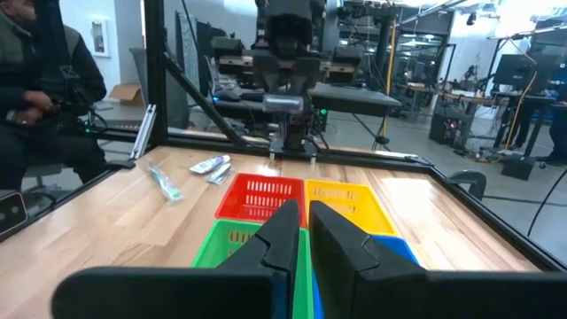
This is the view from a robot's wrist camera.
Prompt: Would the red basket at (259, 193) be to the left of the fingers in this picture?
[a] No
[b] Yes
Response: [b]

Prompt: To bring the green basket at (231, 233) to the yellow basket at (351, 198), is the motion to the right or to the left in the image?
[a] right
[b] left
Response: [a]

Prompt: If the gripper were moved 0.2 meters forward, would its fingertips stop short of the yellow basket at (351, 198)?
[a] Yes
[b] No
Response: [a]

